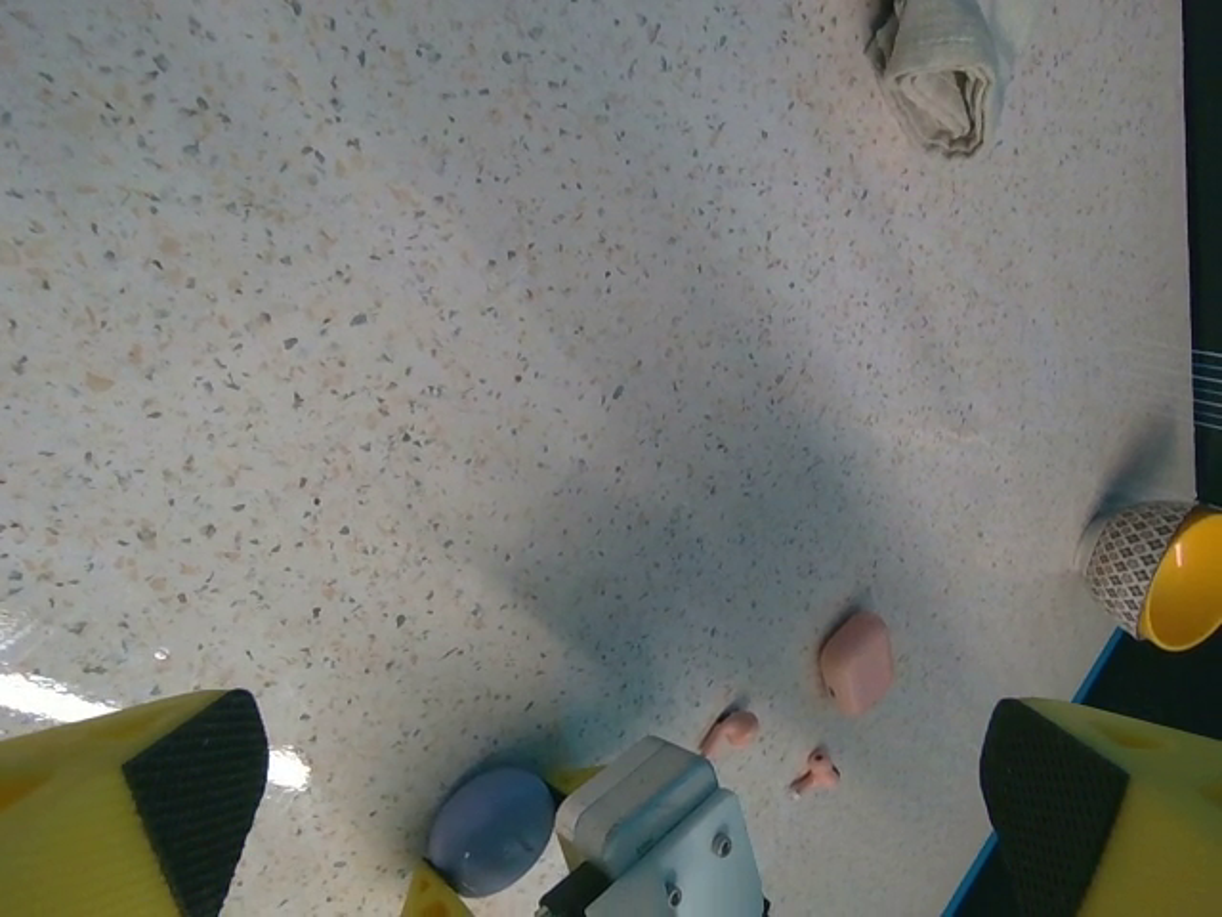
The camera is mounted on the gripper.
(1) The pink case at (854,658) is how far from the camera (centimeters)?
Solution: 39.1 cm
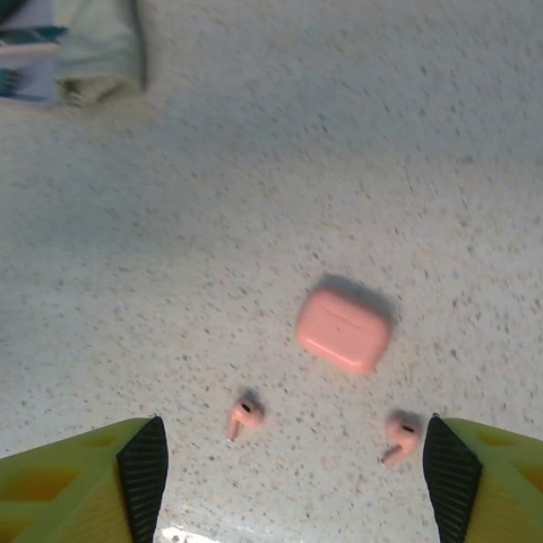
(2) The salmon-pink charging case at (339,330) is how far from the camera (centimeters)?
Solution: 28.1 cm
